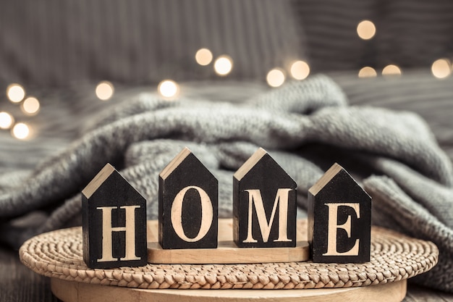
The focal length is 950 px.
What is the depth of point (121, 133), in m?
1.044
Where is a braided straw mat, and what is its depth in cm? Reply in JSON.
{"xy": [254, 275], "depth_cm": 82.0}
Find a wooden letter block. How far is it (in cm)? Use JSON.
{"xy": [113, 222], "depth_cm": 83.0}
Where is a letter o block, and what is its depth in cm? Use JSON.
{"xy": [187, 204], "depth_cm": 85.2}
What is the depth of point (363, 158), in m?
1.110
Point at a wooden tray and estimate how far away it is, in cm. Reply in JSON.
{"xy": [225, 249], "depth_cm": 85.9}
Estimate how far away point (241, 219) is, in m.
0.860
